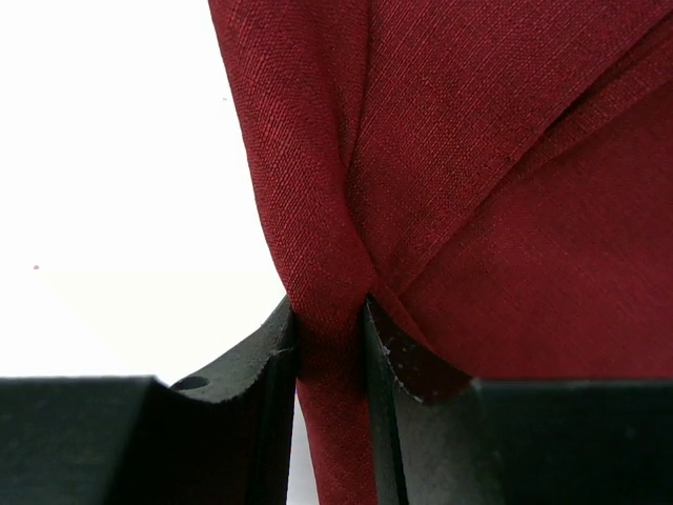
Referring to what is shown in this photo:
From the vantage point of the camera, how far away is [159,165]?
14.7cm

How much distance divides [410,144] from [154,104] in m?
0.09

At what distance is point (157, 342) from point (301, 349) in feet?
0.22

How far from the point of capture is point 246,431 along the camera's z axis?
0.06m

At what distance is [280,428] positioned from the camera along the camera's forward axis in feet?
0.30

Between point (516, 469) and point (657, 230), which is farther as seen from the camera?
point (657, 230)

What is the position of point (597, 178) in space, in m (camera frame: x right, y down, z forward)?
(0.094, -0.027, 0.145)

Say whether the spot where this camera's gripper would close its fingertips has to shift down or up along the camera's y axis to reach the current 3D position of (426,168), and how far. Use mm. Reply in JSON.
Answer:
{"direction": "up", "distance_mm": 49}

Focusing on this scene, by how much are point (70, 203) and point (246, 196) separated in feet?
0.21

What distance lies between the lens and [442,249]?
147 millimetres

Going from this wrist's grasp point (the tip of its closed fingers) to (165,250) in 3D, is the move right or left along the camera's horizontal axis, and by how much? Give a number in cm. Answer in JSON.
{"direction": "left", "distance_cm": 6.1}

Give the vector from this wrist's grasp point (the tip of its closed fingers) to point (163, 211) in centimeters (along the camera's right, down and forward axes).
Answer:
(-6.1, -3.6, 0.2)

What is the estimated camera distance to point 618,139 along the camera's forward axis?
143 millimetres

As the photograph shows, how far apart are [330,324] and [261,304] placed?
0.131 ft

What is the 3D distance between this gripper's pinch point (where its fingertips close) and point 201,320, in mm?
51

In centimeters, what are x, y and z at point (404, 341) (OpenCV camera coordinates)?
(1.8, 2.3, 10.6)

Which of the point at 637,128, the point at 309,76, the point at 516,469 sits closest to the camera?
the point at 516,469

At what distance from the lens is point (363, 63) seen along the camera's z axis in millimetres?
132

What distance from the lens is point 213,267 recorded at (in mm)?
155

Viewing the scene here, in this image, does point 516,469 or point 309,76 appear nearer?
point 516,469

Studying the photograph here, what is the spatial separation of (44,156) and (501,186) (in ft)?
0.54

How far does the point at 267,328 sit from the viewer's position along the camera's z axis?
119mm

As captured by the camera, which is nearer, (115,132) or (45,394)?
(45,394)

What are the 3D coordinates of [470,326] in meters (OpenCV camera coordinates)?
(0.052, 0.028, 0.156)

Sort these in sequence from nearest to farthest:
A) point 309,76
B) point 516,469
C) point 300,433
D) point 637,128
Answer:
point 516,469
point 309,76
point 637,128
point 300,433

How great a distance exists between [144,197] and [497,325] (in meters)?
0.14

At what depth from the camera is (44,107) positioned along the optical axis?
0.14 meters
